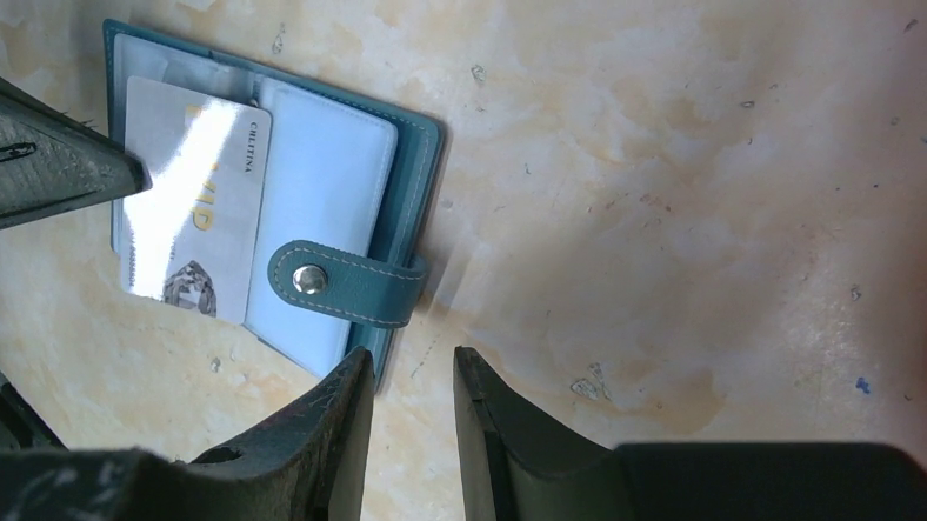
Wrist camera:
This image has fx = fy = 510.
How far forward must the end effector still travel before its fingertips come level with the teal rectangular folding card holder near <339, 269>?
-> 1.5 centimetres
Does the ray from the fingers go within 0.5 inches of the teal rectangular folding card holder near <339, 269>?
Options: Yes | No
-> No
